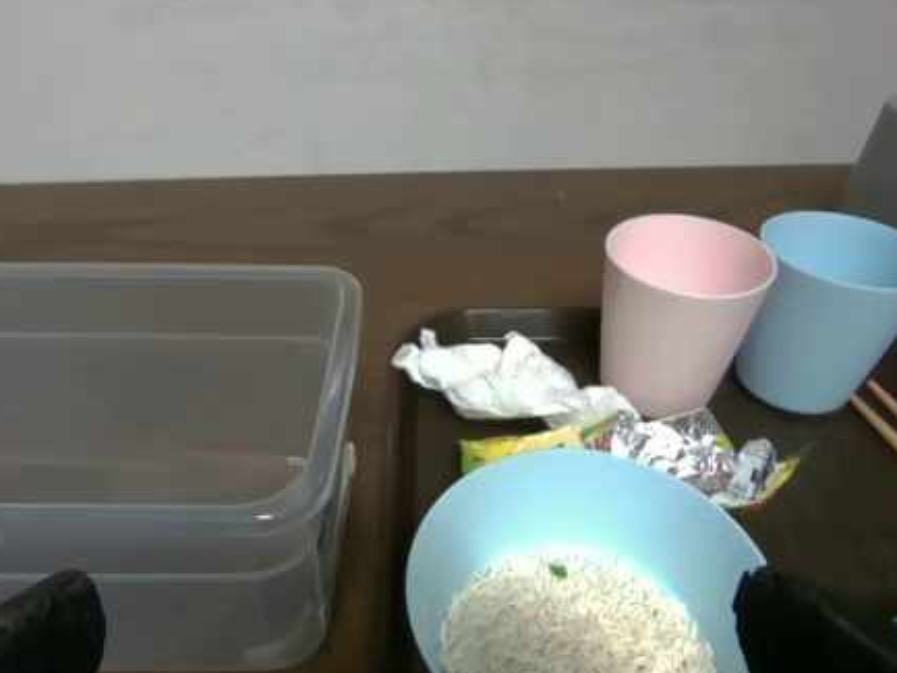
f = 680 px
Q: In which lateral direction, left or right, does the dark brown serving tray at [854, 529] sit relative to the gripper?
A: right
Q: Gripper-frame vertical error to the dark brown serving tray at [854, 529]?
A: 11.9 centimetres down
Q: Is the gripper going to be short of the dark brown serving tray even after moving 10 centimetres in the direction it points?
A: yes
